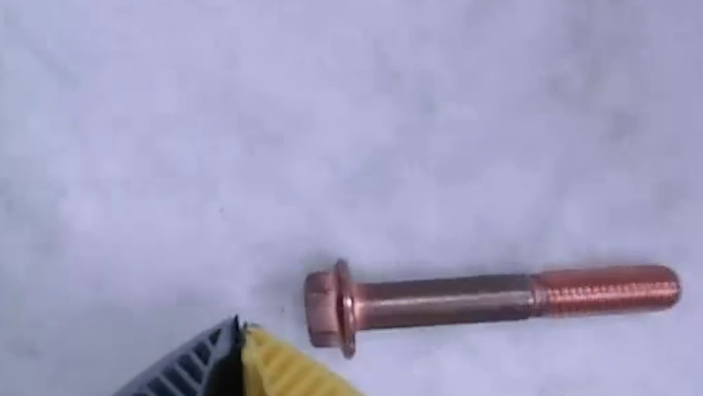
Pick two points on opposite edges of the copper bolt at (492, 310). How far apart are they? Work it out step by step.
Real span ≈ 6.6 cm
Opposite edges: (306, 308), (622, 312)
Apparent span = √((622 − 306)² + (312 − 308)²) = 316 px
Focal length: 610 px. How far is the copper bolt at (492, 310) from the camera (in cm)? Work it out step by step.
Distance from the camera = focal length × real span / apparent span = 610 × 6.6 / 316 = 12.7 cm
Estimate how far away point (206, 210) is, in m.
0.133
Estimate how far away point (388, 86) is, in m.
0.121
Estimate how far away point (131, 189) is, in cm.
13.3
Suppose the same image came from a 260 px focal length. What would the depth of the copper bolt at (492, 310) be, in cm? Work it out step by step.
Distance from the camera = focal length × real span / apparent span = 260 × 6.6 / 316 = 5.4 cm
